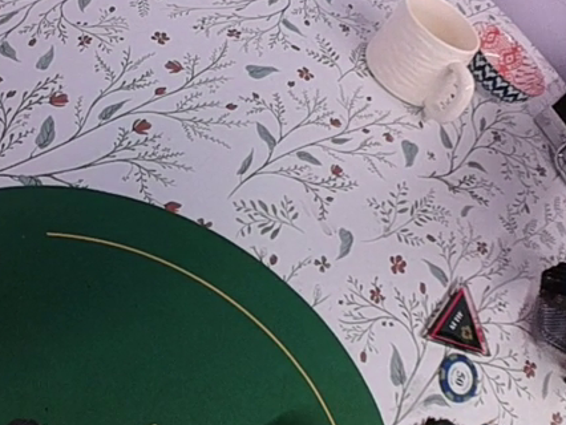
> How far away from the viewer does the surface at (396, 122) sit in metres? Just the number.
0.436
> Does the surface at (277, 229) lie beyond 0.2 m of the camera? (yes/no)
Yes
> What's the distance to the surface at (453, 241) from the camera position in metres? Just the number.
0.392
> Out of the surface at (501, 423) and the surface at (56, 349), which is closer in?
surface at (56, 349)
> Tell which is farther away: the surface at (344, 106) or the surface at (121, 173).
surface at (344, 106)
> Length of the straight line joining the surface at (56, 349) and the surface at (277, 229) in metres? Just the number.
0.178
